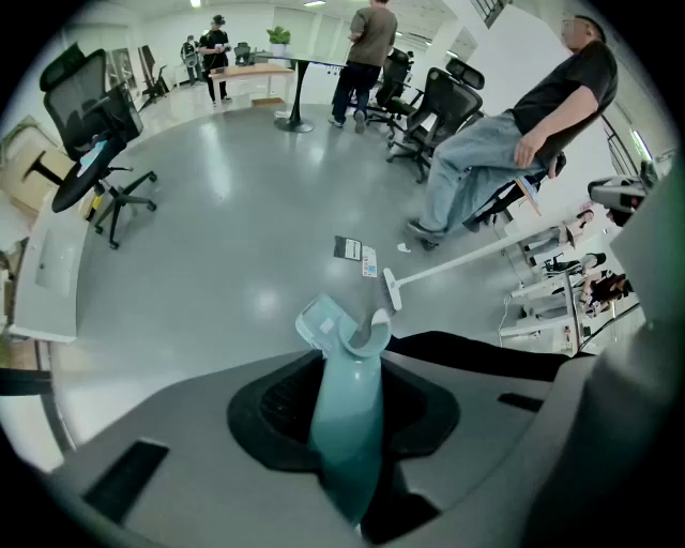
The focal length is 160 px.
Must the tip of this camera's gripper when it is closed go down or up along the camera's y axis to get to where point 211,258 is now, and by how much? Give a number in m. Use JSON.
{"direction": "up", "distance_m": 0.131}

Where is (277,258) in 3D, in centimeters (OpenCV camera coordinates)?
(-35.9, -7.8, 86.2)

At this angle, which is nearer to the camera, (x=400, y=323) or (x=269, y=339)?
(x=269, y=339)

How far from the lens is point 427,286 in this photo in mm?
1088

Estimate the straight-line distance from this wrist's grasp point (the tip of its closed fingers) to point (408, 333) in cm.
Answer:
96.2

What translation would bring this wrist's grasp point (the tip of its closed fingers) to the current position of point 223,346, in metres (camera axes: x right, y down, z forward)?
(-0.579, 0.301, 0.523)

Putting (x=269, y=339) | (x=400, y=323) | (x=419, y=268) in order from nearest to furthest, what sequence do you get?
(x=269, y=339)
(x=400, y=323)
(x=419, y=268)

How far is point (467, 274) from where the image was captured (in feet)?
4.214

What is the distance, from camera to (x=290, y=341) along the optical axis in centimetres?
73.5

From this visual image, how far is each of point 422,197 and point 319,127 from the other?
1401 mm

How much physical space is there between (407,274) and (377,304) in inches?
12.90

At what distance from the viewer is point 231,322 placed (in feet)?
2.242

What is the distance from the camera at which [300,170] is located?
114.4 cm

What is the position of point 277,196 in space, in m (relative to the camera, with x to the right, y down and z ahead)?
(-0.442, -0.521, 1.004)

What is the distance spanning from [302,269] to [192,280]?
618mm

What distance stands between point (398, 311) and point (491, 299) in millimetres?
1245

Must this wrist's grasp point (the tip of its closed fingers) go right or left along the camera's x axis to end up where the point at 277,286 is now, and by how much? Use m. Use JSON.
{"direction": "left", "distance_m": 0.346}

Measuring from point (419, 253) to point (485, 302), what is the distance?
3.001ft

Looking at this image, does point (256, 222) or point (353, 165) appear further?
point (353, 165)

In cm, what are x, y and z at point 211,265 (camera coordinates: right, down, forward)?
(-71.2, -3.5, 73.9)

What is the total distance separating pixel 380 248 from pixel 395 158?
134.4 centimetres

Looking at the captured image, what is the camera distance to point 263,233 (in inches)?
34.91

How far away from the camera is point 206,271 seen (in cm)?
72.1

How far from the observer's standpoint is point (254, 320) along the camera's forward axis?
0.719 m

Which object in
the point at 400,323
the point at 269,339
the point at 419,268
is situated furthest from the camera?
the point at 419,268

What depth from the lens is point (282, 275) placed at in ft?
2.744

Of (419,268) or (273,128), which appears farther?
(273,128)
